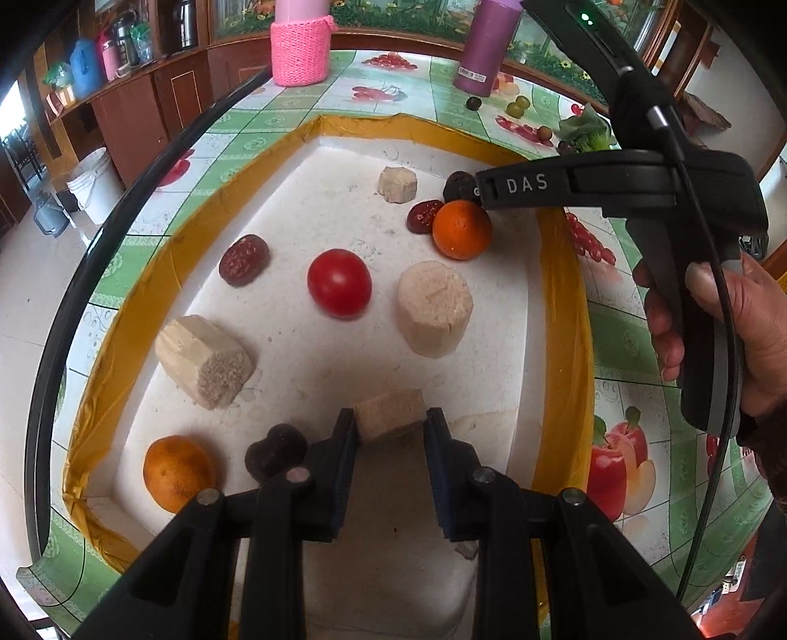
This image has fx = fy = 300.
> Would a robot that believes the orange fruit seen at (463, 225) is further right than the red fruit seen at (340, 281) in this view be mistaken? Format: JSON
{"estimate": "no"}
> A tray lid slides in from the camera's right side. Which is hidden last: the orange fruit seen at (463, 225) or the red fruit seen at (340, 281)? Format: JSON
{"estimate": "the red fruit"}
